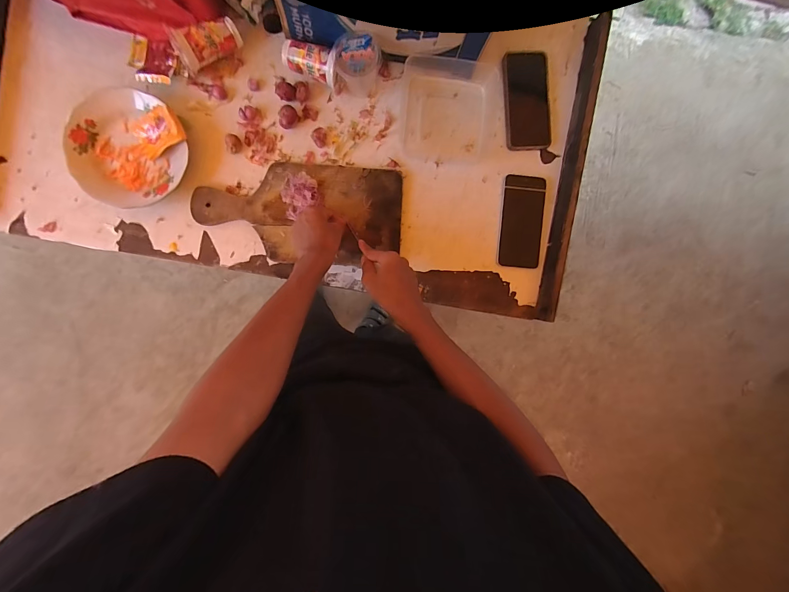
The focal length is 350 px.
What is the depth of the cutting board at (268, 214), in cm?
58.8
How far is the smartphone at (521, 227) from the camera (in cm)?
62.1
